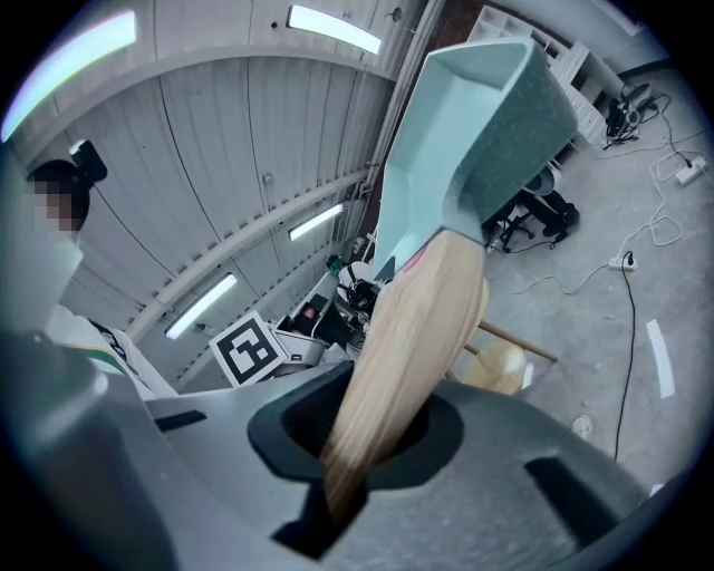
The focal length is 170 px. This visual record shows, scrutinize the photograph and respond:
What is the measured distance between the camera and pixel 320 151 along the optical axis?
2.20 meters

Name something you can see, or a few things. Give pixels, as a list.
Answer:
- handle (415,336)
- tilted pan (481,123)

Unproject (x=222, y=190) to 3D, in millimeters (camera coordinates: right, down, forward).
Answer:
(-1517, -1000, 1433)

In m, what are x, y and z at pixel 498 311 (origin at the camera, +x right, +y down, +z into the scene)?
(1.364, 0.312, 1.362)

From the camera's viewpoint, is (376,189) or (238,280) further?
(376,189)

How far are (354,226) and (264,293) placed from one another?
2957 millimetres

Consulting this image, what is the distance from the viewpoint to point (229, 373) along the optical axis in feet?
0.46

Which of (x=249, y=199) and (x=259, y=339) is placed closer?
(x=259, y=339)

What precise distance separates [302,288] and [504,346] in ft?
16.71

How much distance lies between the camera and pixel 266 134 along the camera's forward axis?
137.1 centimetres

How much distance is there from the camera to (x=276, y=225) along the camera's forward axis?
2.61m

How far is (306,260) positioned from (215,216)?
2771 millimetres

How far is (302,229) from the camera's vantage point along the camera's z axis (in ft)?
8.65

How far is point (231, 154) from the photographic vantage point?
1.24 m

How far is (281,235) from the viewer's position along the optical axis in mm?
2903

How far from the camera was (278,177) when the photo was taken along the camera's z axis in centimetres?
197.3

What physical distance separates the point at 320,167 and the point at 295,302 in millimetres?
4178

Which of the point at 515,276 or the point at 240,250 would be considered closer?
the point at 515,276
